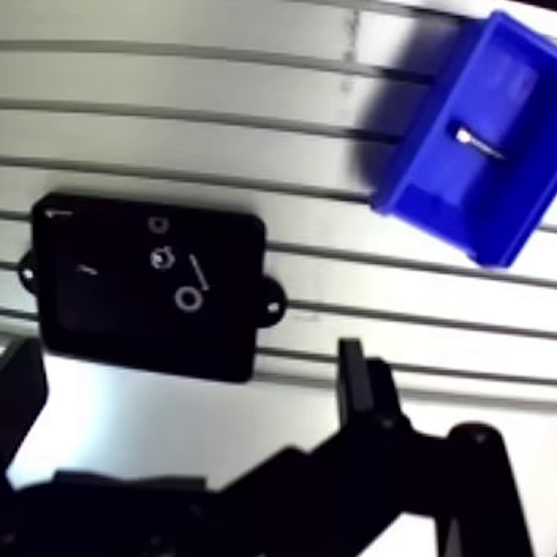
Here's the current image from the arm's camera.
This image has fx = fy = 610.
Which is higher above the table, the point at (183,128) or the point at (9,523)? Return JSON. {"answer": "point at (9,523)"}
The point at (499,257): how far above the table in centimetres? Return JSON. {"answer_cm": 6.2}
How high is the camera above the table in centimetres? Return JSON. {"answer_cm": 45.9}
